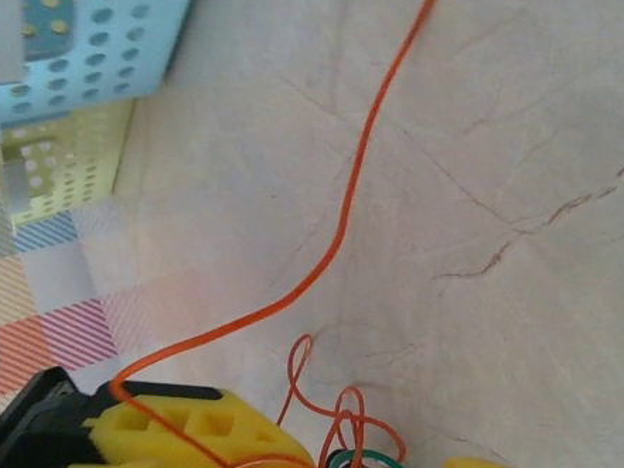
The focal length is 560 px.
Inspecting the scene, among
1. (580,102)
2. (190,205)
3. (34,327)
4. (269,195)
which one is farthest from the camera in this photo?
(34,327)

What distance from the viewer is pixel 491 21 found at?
120 mm

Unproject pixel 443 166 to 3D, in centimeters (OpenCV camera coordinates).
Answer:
(3.3, -1.7, 14.1)

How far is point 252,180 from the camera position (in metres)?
0.235

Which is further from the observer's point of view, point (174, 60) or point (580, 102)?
point (174, 60)

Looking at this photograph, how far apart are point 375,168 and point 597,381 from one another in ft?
0.264

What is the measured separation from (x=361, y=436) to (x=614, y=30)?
14.7cm

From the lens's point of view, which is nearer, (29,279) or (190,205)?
(190,205)

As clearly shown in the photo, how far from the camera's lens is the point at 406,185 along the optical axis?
0.155 m

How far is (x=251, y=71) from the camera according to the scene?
0.695 feet

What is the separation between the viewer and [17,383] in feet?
2.271

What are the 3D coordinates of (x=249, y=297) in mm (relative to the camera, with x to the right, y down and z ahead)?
(-31, 31, 271)

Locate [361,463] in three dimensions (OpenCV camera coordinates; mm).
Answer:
(18, 84, 199)

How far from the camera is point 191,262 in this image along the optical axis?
0.334m

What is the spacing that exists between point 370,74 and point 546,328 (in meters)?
0.081

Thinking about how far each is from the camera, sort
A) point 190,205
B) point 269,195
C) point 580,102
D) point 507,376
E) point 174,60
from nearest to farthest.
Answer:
point 580,102
point 507,376
point 269,195
point 174,60
point 190,205

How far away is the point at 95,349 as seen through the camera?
29.37 inches

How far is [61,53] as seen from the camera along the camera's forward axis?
0.718 ft

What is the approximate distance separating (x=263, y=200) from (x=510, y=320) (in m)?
0.122

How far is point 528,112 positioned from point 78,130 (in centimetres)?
28.8

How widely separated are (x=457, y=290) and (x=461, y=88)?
0.051m

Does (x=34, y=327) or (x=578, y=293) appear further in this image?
(x=34, y=327)

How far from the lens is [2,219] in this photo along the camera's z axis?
0.740 meters
